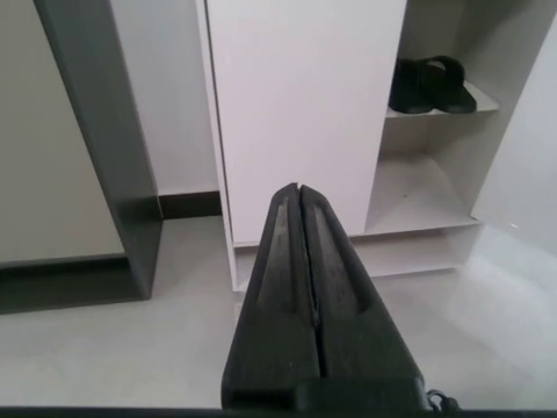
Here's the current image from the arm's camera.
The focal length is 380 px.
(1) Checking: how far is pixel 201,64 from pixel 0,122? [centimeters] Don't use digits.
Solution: Thirty-seven centimetres
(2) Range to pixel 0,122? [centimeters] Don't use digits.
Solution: Forty-eight centimetres
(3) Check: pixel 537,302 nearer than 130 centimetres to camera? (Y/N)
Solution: Y
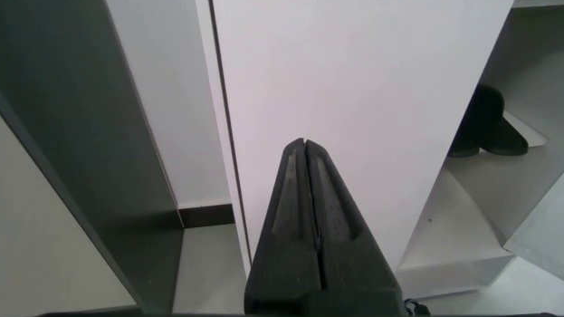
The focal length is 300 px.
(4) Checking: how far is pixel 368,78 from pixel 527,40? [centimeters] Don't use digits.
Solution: Forty centimetres
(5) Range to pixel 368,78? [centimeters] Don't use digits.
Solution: Twenty-seven centimetres
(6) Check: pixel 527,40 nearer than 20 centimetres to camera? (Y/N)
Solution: N
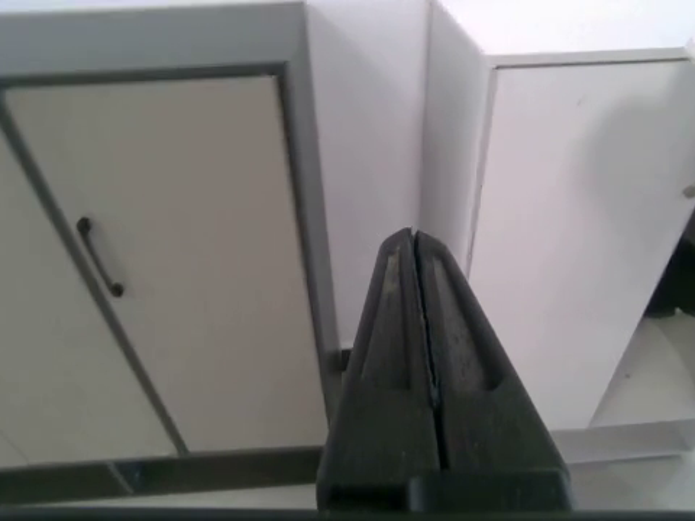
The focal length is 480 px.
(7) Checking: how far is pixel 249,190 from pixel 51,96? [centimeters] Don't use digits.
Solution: Eighteen centimetres
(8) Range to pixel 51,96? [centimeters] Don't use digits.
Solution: Forty-one centimetres
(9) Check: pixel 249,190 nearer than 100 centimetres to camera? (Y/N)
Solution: Y
